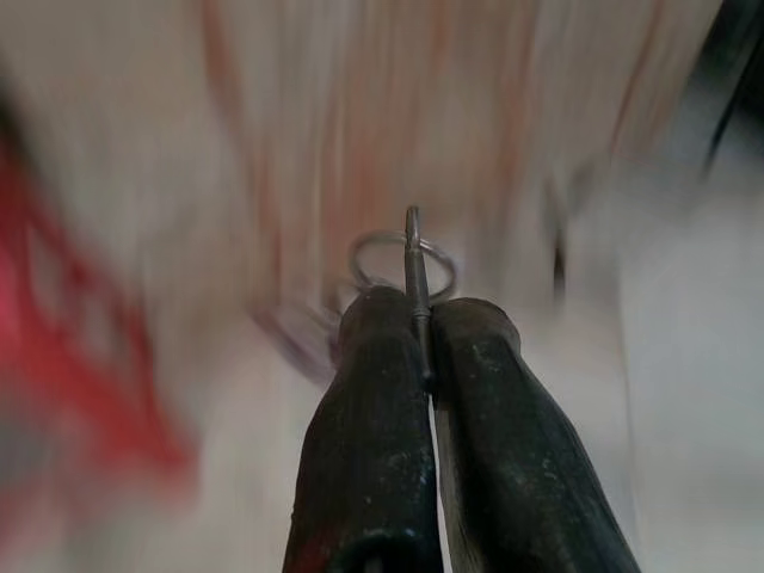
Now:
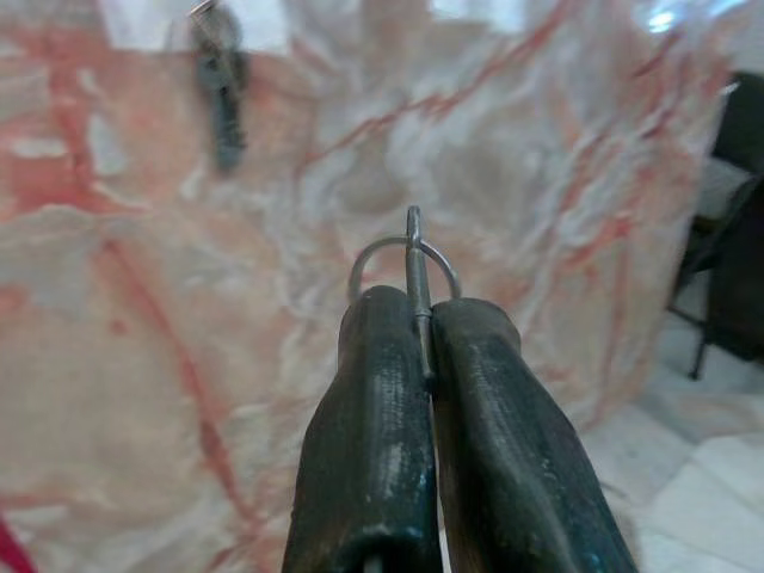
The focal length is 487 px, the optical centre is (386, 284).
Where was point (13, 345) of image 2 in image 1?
out of view
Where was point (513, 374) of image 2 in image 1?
on the gripper
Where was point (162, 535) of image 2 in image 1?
[184, 160]
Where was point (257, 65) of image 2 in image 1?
out of view
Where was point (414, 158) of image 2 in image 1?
out of view
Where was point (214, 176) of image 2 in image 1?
out of view
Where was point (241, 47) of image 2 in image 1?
out of view
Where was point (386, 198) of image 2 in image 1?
out of view
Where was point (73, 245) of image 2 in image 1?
out of view
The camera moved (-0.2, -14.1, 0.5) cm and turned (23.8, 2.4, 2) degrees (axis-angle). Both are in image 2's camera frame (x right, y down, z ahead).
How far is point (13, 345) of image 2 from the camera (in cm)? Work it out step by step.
Same point in image 1: out of view, so can't triangulate
Estimated depth ≈ 29.7 cm
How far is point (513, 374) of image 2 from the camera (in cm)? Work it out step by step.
Same point in image 1: it moves with the camera, so can't triangulate
Estimated depth ≈ 6.6 cm
